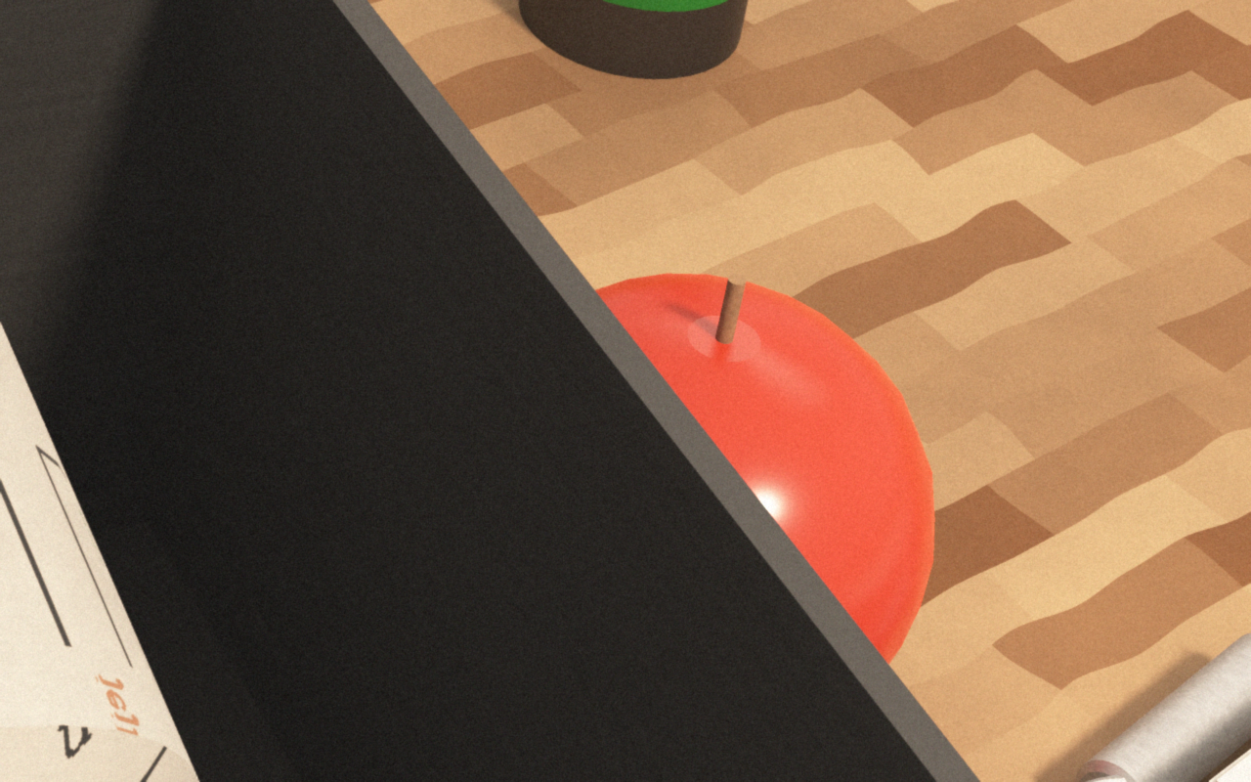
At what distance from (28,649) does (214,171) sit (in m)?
0.193

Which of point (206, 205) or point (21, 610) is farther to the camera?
point (206, 205)

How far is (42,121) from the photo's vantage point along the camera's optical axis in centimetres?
46.5

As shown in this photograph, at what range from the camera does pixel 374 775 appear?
0.460 metres

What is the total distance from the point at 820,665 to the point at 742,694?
0.71 inches

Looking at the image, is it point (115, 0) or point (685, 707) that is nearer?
point (685, 707)

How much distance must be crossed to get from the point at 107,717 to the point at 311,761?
19.4cm

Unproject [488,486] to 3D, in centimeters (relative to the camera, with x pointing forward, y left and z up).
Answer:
(41.2, 1.6, -1.1)

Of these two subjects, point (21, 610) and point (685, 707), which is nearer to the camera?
point (21, 610)

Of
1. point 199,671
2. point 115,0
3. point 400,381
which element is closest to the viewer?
point 400,381

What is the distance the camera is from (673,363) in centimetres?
47.0

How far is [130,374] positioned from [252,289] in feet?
0.140

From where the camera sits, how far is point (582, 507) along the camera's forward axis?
15.37 inches

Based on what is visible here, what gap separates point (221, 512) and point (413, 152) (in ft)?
0.321

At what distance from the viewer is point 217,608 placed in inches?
19.75

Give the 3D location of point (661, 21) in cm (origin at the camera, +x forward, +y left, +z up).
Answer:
(63.6, -0.7, 6.8)

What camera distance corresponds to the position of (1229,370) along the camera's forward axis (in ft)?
1.969

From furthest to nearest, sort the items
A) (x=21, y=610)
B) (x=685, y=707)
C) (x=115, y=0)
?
(x=115, y=0), (x=685, y=707), (x=21, y=610)

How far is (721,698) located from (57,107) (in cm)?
14.7

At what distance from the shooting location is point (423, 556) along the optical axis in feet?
1.419

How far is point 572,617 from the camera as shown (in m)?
0.398

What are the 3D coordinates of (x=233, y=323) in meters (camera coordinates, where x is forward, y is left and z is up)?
(0.475, 0.054, 0.009)

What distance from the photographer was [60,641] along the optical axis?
0.288 meters
